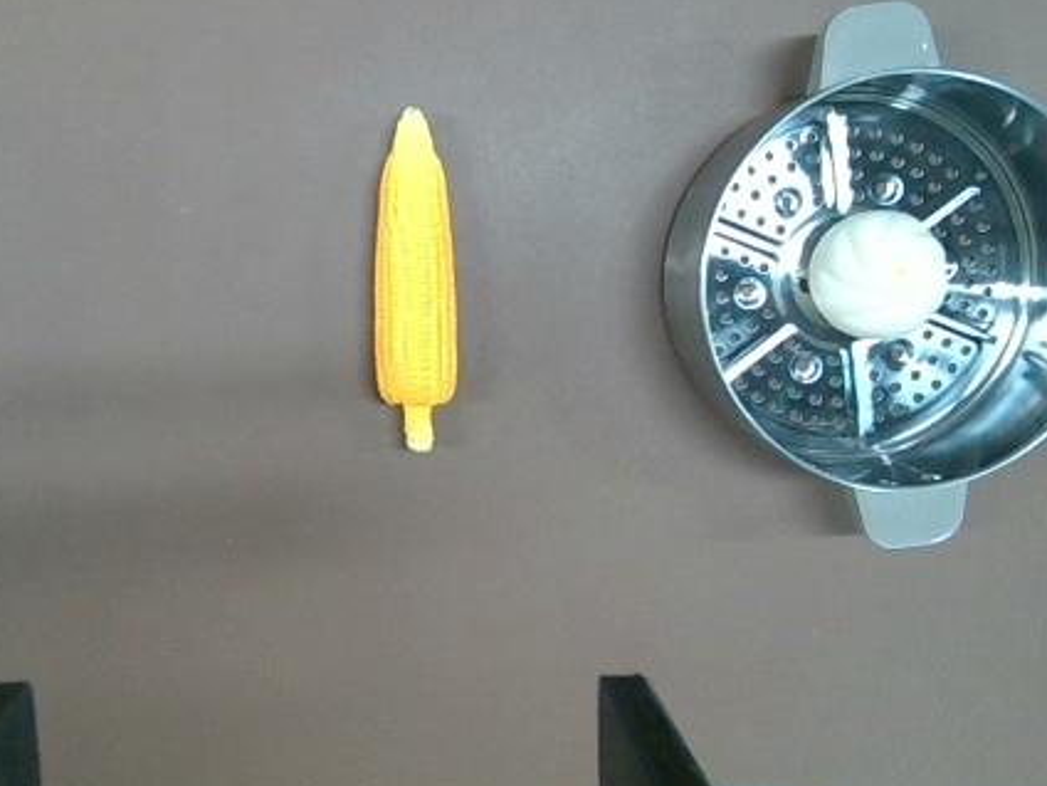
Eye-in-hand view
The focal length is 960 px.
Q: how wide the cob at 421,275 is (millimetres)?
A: 49 mm
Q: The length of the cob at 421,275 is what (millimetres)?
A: 210 mm
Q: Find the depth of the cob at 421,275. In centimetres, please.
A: 56.9 cm
